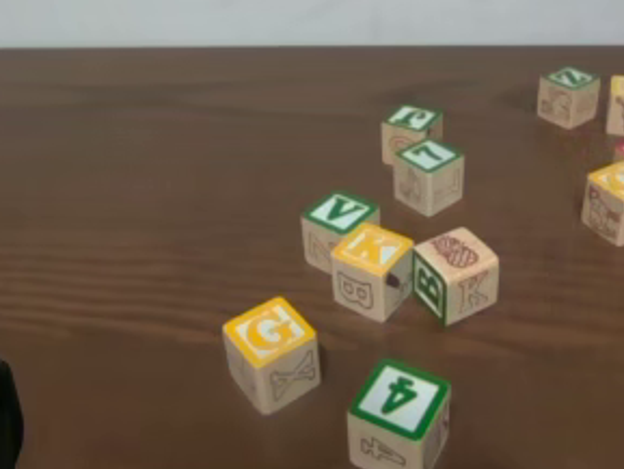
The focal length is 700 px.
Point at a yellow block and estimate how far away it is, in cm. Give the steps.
Location: (268, 331)
Edge pixels: (240, 346), (298, 314)
Span in the image = √((298 - 240)² + (346 - 314)²) = 66 px
Physical span ≈ 2.8 cm
Depth = focal length × physical span / span in the image = 700 × 2.8 / 66 = 29.7 cm
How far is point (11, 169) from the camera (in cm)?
47.1
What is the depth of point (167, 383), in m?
0.309
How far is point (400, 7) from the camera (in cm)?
60.6
